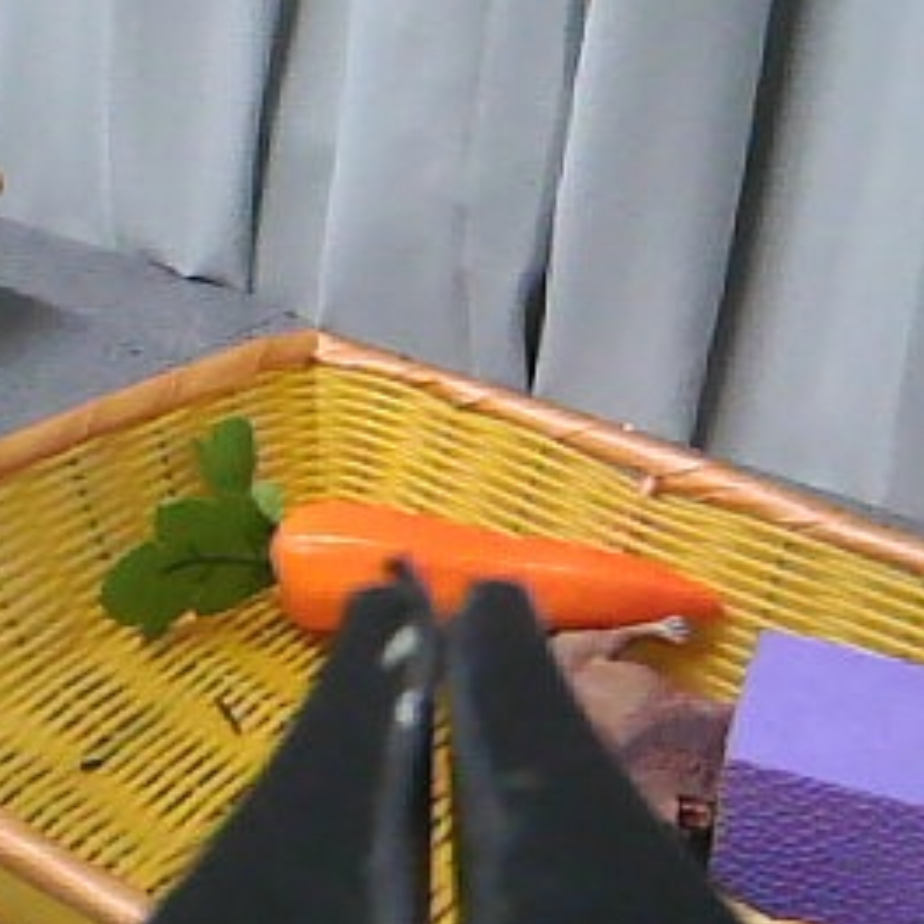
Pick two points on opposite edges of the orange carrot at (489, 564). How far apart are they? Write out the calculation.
True size ≈ 11.9 cm
Edge pixels: (274, 567), (652, 562)
Size in the image = √((652 − 274)² + (567 − 562)²) = 378 px
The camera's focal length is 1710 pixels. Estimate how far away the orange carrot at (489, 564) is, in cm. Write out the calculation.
Depth = focal length × true size / size in the image = 1710 × 11.9 / 378 = 53.8 cm
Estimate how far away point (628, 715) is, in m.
0.48
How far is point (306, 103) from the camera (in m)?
0.83
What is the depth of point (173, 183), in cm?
86.2
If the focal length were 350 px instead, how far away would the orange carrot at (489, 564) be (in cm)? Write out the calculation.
Depth = focal length × true size / size in the image = 350 × 11.9 / 378 = 11.0 cm
